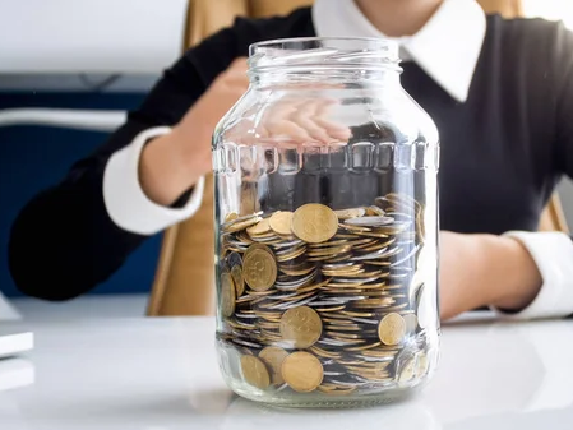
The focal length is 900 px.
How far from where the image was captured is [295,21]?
1.05m

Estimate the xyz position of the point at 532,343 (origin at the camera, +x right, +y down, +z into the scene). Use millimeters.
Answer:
(140, 73, 512)

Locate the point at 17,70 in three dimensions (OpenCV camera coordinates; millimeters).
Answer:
(-353, -189, 1173)

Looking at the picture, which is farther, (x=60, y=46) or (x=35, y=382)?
(x=60, y=46)

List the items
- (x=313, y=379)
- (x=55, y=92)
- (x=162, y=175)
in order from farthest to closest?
(x=55, y=92), (x=162, y=175), (x=313, y=379)

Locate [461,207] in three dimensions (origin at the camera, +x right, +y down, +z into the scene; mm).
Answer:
(193, -8, 989)

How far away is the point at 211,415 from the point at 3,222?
4.44 ft

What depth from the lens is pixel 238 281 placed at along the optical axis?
0.34 metres

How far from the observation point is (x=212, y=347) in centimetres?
51

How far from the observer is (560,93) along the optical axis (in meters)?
1.02

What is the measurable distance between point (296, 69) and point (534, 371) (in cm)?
18

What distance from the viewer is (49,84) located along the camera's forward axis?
4.89ft

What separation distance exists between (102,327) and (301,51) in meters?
0.34

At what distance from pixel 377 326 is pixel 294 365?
3 centimetres

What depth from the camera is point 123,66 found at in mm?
1196

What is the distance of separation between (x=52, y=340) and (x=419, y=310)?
0.96 ft

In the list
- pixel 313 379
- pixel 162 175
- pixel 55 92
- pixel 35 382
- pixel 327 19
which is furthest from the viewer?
pixel 55 92

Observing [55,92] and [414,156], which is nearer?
[414,156]

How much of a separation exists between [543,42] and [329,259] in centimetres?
80

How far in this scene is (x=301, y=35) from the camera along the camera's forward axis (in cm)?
104

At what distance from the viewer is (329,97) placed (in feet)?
1.18

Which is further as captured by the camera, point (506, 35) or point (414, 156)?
point (506, 35)

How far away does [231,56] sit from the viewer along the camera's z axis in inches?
41.4
